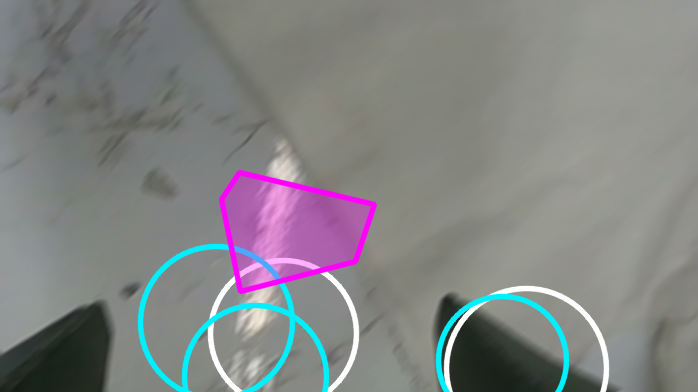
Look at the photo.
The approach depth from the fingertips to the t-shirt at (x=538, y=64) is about 9.9 cm.
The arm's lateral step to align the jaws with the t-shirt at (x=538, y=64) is 8.3 cm to the right.
